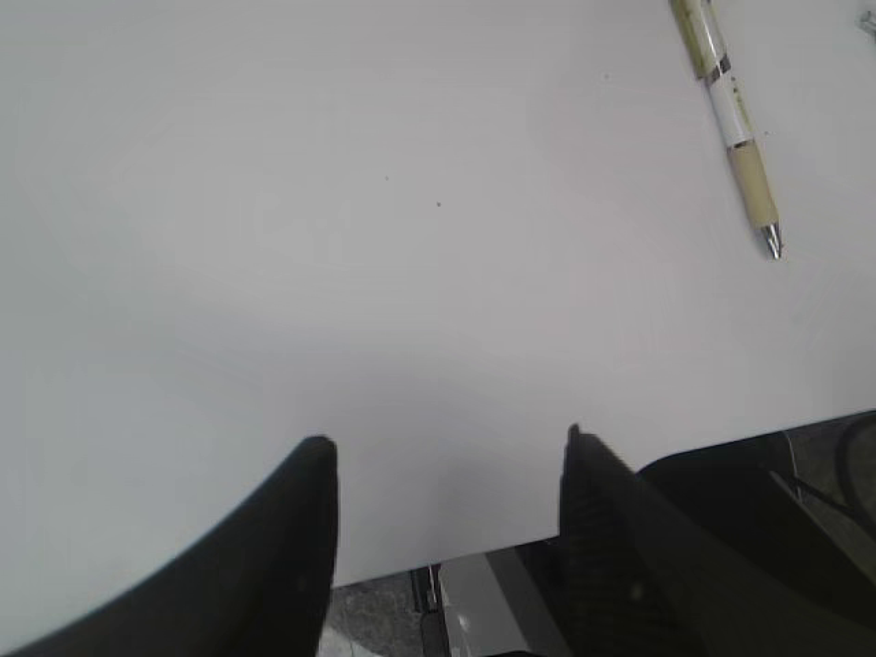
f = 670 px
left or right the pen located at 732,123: Right.
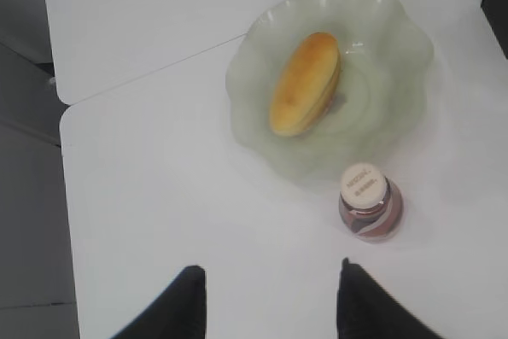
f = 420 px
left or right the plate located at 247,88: Left.
